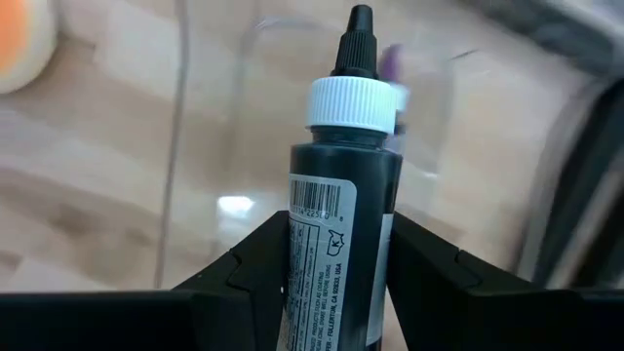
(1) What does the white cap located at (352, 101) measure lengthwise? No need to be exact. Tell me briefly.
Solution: About 25 millimetres.
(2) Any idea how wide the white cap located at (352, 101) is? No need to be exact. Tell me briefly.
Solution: 13 millimetres wide.
